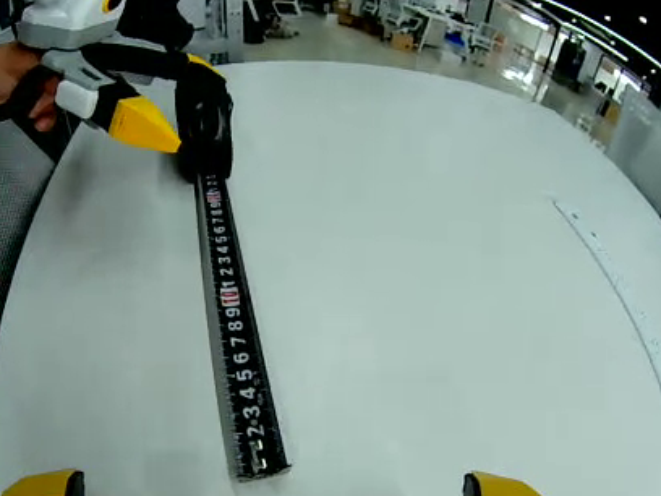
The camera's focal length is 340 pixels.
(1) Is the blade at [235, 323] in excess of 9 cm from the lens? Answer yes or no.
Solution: Yes
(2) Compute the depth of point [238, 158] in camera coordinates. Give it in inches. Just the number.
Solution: 12
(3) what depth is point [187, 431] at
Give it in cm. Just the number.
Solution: 14
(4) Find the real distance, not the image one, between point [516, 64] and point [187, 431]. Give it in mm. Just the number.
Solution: 5229
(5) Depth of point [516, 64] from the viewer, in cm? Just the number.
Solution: 373
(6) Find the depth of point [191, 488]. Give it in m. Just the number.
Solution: 0.12
